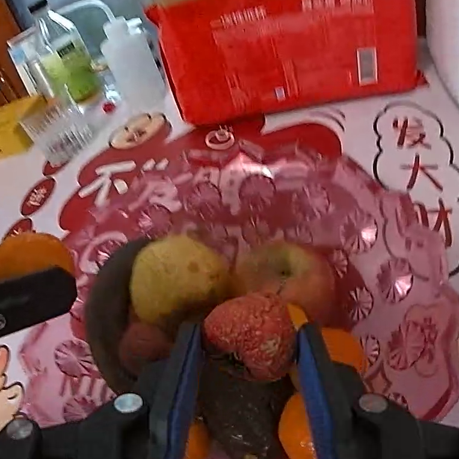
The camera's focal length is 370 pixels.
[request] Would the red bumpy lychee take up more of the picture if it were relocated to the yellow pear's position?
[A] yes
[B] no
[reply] [B] no
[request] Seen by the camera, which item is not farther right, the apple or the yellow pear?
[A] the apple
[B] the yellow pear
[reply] [B] the yellow pear
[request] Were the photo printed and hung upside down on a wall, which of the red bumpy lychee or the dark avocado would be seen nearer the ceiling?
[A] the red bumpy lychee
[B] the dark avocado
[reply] [B] the dark avocado
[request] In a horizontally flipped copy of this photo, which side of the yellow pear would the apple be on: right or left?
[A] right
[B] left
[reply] [B] left
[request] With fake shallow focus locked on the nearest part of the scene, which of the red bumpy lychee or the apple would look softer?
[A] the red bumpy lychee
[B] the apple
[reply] [B] the apple
